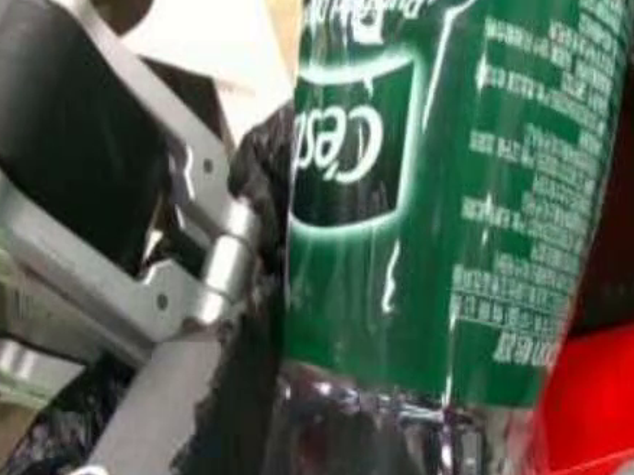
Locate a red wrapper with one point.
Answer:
[631, 389]

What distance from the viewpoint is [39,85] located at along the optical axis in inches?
4.91

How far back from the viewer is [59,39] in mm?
128

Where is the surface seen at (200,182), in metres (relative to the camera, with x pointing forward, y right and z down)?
(0.148, -0.022, -0.008)

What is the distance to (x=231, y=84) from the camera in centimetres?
60.7

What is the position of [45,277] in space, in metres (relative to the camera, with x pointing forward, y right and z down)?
(0.124, -0.044, 0.006)

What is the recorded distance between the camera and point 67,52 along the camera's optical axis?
0.421 feet

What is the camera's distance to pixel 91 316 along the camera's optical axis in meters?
0.134

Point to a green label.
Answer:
(429, 171)

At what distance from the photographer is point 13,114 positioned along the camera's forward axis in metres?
0.121

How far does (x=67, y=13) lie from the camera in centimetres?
13.1

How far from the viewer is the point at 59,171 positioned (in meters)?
0.125
